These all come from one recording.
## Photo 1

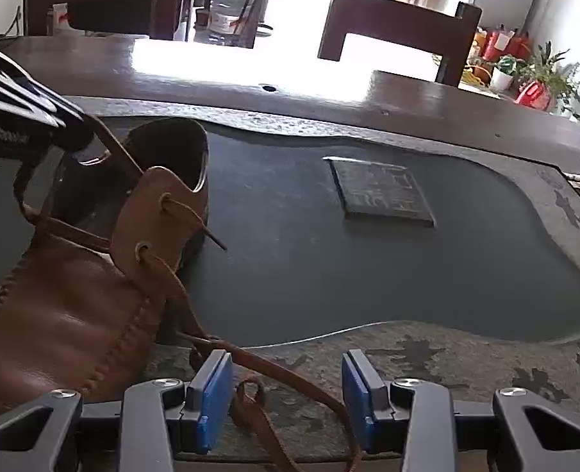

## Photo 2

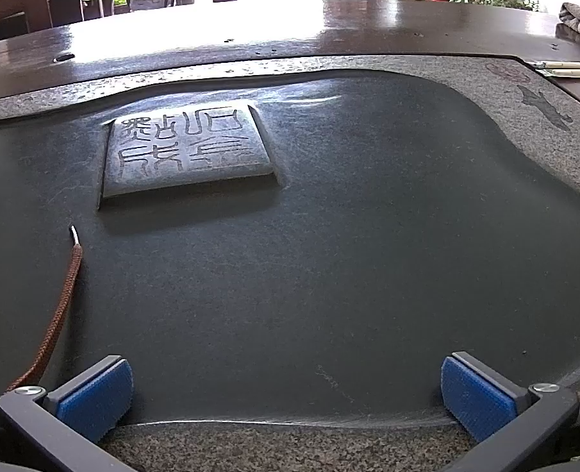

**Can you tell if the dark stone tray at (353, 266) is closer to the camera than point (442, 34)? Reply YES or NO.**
YES

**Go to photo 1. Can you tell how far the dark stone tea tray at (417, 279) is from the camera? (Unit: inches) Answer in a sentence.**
The depth of the dark stone tea tray at (417, 279) is 14.8 inches.

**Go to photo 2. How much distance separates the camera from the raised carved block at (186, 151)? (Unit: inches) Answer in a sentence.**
The depth of the raised carved block at (186, 151) is 10.0 inches.

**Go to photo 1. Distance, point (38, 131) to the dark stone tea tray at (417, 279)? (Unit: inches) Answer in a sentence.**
In the real scene, point (38, 131) and the dark stone tea tray at (417, 279) are separated by 12.1 inches, point to point.

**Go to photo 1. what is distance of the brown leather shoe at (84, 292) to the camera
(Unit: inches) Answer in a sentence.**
From where the picture was taken, the brown leather shoe at (84, 292) is about 8.9 inches away.

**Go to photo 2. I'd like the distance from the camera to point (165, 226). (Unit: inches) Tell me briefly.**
Measured from the camera, point (165, 226) is 8.2 inches away.

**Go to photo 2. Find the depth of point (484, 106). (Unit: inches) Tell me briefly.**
The range from the camera to point (484, 106) is 12.4 inches.

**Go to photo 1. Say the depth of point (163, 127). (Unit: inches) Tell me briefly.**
From the lens, point (163, 127) is about 13.1 inches away.

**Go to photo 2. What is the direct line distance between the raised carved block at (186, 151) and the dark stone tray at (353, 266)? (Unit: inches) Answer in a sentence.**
The raised carved block at (186, 151) and the dark stone tray at (353, 266) are 4.7 inches apart.

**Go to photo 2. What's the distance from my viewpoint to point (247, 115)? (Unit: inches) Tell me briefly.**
Point (247, 115) has a depth from the camera of 11.2 inches.

